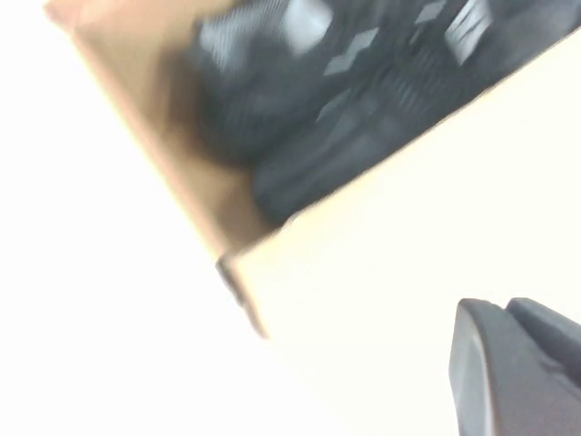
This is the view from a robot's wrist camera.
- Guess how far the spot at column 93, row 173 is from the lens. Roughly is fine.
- 19 in
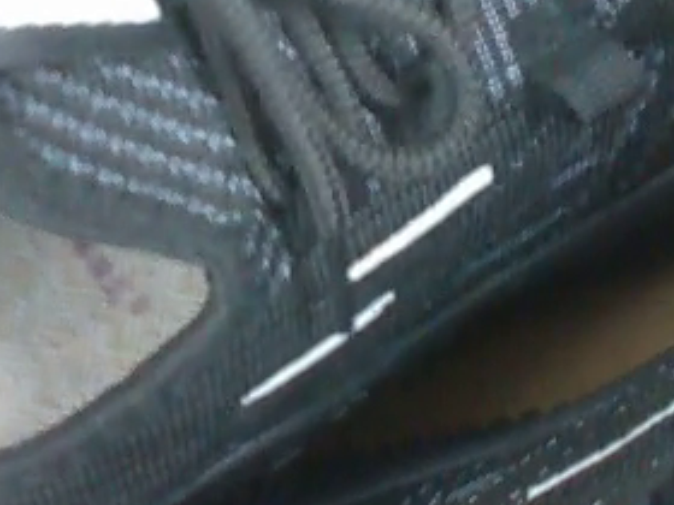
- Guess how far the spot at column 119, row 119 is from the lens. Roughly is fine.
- 6 in
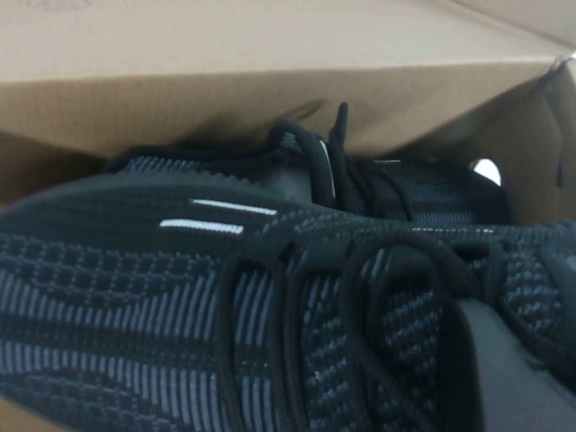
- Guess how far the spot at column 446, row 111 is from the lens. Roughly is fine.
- 13 in
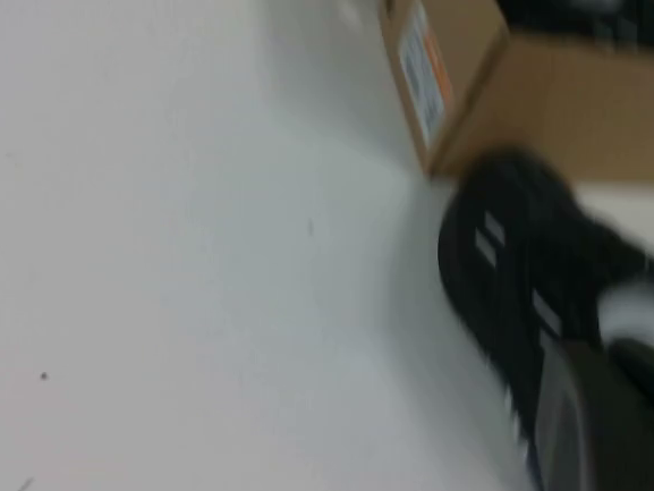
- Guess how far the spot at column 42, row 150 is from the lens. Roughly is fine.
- 16 in
